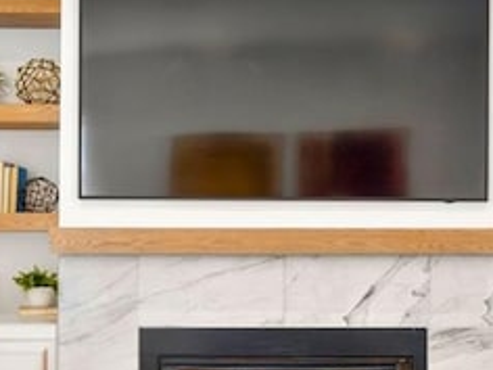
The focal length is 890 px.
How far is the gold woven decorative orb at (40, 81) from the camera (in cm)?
369.7
